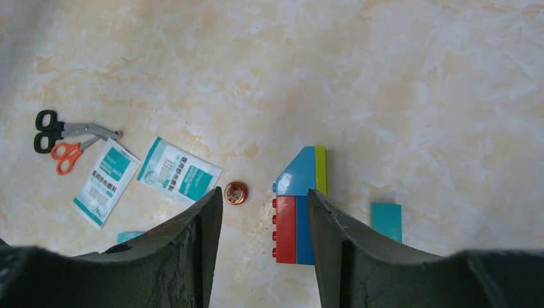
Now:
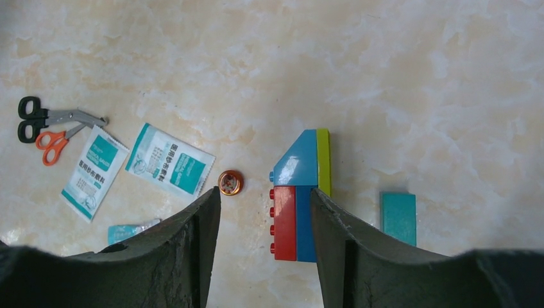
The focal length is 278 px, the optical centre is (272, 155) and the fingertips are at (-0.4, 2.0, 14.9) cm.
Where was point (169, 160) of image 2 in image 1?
[179, 172]
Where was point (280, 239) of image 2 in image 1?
[281, 244]
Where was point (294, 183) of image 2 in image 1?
[294, 193]
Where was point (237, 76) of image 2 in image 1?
[243, 97]
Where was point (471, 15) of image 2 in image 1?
[446, 52]
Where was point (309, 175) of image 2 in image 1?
[308, 186]
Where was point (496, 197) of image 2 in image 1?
[471, 208]
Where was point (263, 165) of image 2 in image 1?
[266, 177]
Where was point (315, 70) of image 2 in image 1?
[313, 94]
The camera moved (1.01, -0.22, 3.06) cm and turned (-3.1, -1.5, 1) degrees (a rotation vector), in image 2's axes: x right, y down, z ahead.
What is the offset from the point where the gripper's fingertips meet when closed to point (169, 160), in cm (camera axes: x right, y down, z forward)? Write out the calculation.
In image 1: (179, 172)
Lens distortion: small
With the camera's turn undone = (179, 172) rotated by (3.1, 1.5, -1) degrees = (187, 158)
Shift in x = 187 − 169 = 18 px
Pixels from centre = 187 − 272 = -85 px
Depth = (focal length × move right − pixels from centre × move ahead) / shift = (278 × 1.01 − (-85) × 3.06) / 18 = (280.78 − (-260.1)) / 18 = 540.88 / 18 = 30.0 cm
Right of the camera = (x − centre x) × depth / focal length = (169 − 272) × 30.0 / 278 = -11.1 cm
Down from the camera = (y − centre y) × depth / focal length = (160 − 155) × 30.0 / 278 = 0.5 cm
Offset = (right, down, depth) − fingertips = (-11.1, 0.5, 30.0) − (-0.4, 2.0, 14.9) = (-10.7, -1.5, 15.1) cm
Between the fingers? no
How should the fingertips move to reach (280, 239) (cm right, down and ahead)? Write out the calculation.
In image 1: (281, 244)
Lens distortion: small, but the parallax is too slight for a reliable depth
Estimated depth ≈ 23.8 cm
Right of the camera = (x − centre x) × depth / focal length = (280 − 272) × 23.8 / 278 = 0.7 cm
Down from the camera = (y − centre y) × depth / focal length = (239 − 155) × 23.8 / 278 = 7.2 cm
Offset = (right, down, depth) − fingertips = (0.7, 7.2, 23.8) − (-0.4, 2.0, 14.9) = (1.1, 5.2, 8.9) cm
Between the fingers? no
